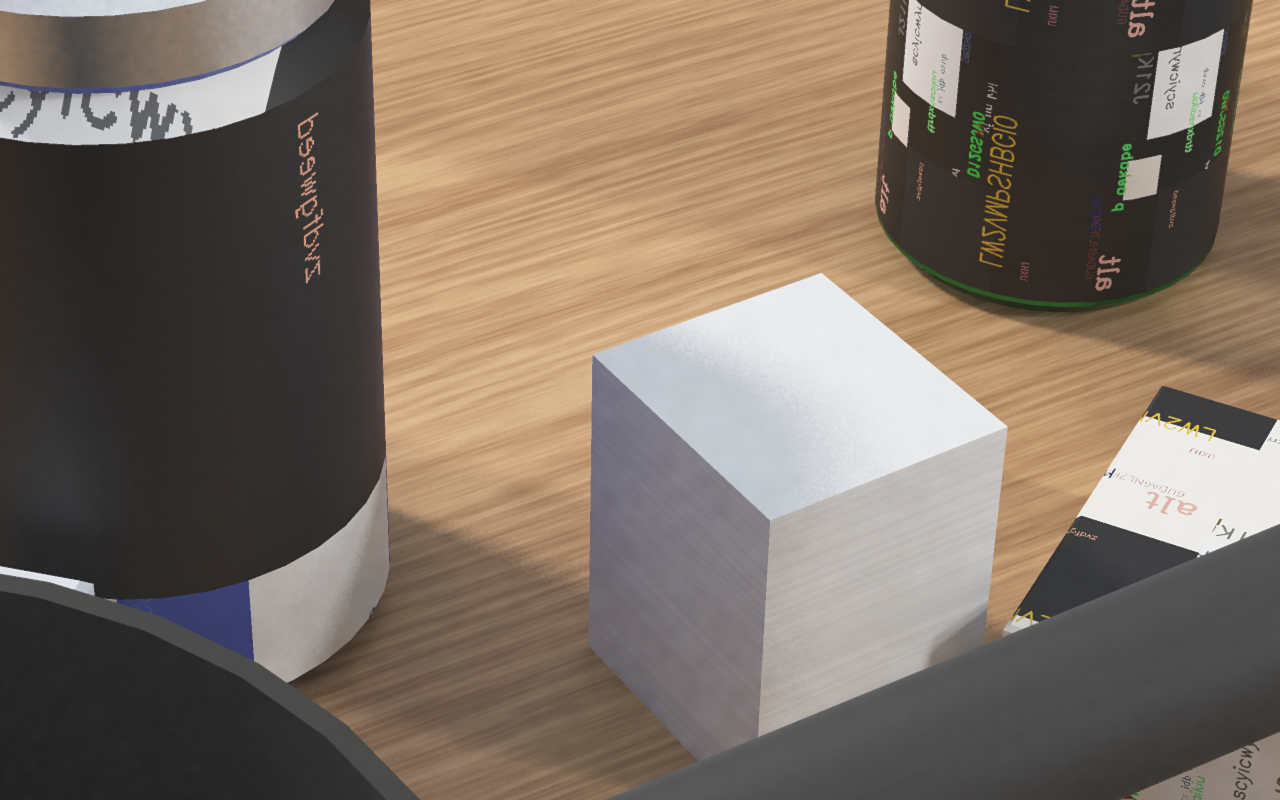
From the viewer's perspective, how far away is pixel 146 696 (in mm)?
371

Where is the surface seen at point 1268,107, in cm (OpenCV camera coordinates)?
(13.0, -6.0, 65.0)

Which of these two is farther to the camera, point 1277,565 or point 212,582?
point 212,582

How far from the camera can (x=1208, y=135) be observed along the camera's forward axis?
1.881ft

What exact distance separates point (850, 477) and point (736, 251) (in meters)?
0.157

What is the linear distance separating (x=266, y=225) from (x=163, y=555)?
5.7 centimetres

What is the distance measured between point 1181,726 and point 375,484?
18.2 cm

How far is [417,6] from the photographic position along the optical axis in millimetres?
677

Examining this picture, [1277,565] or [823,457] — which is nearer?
[1277,565]

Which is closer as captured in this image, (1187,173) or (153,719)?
(153,719)

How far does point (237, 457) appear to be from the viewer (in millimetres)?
461

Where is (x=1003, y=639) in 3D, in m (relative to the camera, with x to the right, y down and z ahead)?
(0.041, 0.027, 0.351)

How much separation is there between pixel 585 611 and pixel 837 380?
7.0 centimetres

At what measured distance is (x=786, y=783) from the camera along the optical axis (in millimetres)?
338

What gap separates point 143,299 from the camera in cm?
44.0

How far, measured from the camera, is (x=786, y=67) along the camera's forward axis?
2.164ft

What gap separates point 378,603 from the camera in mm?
517

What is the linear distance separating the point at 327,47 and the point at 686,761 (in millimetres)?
126

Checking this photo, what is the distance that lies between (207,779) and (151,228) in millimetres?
93

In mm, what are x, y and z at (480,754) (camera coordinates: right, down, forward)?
(-25, 55, 488)

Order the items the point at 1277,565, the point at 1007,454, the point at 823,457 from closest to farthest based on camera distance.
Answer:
the point at 1277,565
the point at 823,457
the point at 1007,454

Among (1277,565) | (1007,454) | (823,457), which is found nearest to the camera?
(1277,565)

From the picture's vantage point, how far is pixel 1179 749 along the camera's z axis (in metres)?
0.346
